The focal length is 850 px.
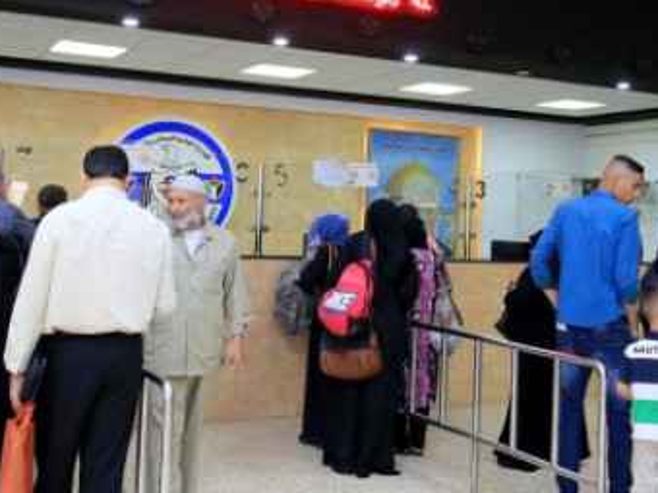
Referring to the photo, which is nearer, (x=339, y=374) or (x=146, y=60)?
(x=339, y=374)

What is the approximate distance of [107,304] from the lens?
2.56 metres

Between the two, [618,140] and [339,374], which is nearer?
[339,374]

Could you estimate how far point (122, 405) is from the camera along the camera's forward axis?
8.71 ft

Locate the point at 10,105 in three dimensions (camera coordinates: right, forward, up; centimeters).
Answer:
(-324, 840, 144)

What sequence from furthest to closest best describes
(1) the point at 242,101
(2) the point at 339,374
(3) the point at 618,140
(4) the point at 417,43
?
(3) the point at 618,140
(1) the point at 242,101
(4) the point at 417,43
(2) the point at 339,374

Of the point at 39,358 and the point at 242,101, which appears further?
the point at 242,101

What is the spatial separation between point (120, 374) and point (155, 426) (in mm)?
883

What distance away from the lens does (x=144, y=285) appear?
105 inches

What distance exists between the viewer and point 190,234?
3571 millimetres

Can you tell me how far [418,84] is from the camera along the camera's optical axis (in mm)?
9312

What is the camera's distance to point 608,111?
1111cm

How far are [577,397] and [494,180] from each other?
11.6ft

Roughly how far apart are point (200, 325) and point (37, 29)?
182 inches

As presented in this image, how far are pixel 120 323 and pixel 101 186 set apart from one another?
48 centimetres

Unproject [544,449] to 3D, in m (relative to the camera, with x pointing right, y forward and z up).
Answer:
(1.13, 4.58, -1.08)

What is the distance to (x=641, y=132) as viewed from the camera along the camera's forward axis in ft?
36.7

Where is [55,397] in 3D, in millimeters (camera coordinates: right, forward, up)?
(-860, 2588, -474)

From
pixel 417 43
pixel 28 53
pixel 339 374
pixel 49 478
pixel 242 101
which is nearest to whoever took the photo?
pixel 49 478

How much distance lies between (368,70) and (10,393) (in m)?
6.42

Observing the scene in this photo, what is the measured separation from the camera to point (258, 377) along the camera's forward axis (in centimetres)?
570

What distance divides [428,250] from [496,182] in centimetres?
264

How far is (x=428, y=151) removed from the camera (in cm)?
1074
